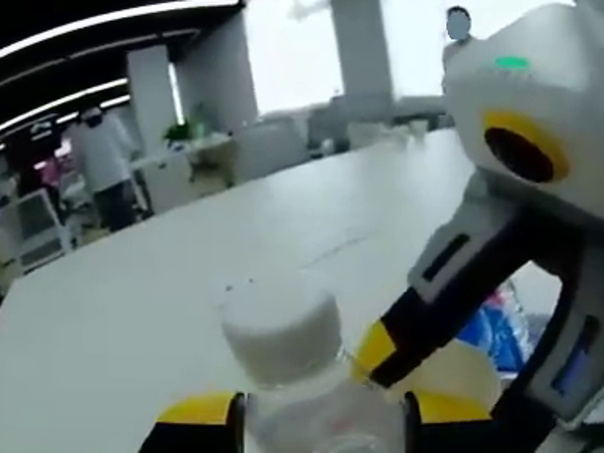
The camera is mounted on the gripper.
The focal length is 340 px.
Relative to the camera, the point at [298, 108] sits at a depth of 147.4 inches.
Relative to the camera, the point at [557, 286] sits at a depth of 12.4 inches.
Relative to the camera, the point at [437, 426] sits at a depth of 3.0 inches.
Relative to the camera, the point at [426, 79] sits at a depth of 94.5 inches.
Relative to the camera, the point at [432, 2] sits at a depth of 79.9 inches.
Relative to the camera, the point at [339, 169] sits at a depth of 40.0 inches.
